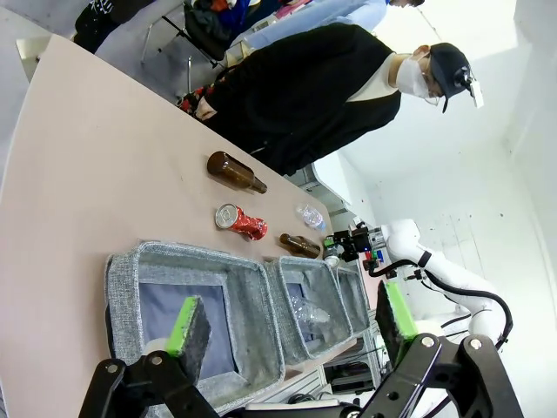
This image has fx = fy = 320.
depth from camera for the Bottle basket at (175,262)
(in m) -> The camera sees the Bottle basket at (175,262) at a depth of 0.45 m.
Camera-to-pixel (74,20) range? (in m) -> The photo places pixel (74,20) at a depth of 1.27 m.
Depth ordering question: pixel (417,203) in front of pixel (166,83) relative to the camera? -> No
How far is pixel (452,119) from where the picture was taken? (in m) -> Pixel (452,119) has a depth from the camera of 2.91 m.
